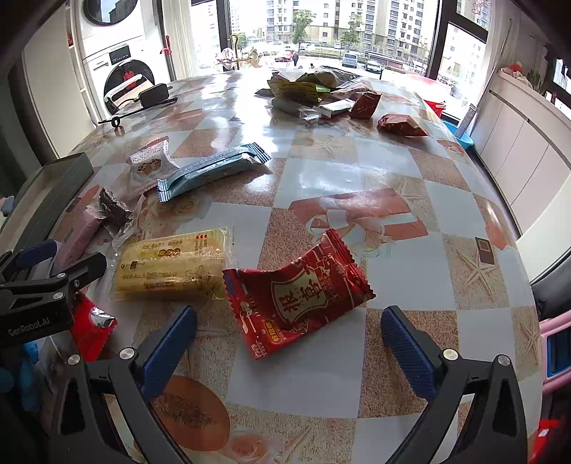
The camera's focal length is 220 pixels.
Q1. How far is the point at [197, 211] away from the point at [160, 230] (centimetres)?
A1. 3.2 centimetres

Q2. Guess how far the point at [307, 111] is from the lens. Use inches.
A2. 9.0 inches

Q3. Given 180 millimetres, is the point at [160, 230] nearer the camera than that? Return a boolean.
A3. true

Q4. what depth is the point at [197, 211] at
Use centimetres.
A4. 15.3 centimetres

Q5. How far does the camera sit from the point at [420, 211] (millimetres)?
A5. 153 millimetres

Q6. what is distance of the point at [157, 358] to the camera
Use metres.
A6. 0.067 metres

